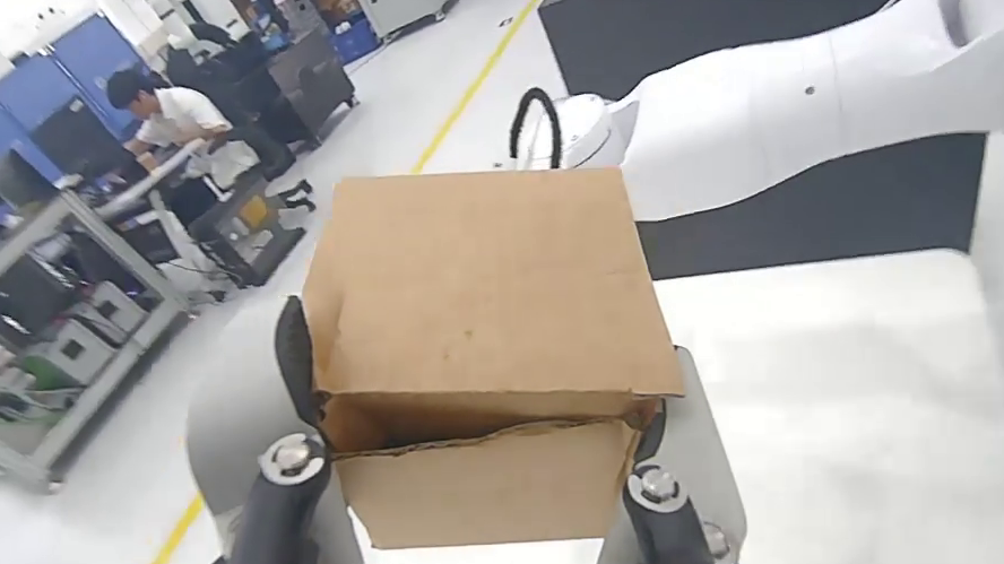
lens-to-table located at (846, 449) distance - 18.8 inches
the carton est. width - 2.9 inches
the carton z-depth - 4.9 inches
